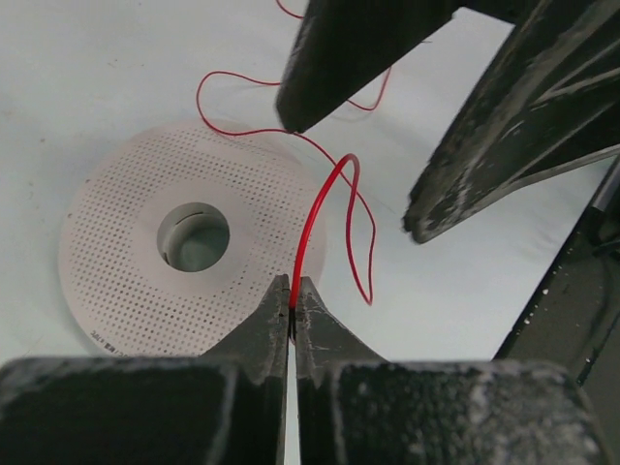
Which is the more distant of the point at x=13, y=167 and the point at x=110, y=255?
The point at x=13, y=167.
Which is the more distant of the point at x=475, y=315 and the white perforated disc seen at x=128, y=276?
The point at x=475, y=315.
Which is the more distant of the point at x=479, y=251 and the point at x=526, y=107?
The point at x=479, y=251.
Estimate the camera's range to the point at x=433, y=129.
Around 41.5cm.
What's the camera's distance to the point at x=375, y=214?
Around 38.6cm.
What is the distance between the point at x=526, y=107 and the white perforated disc seen at x=128, y=276, measured point to point?
Around 28.0cm.
Between the point at x=479, y=251 and the point at x=433, y=129, how far is it?
Around 12.8cm.
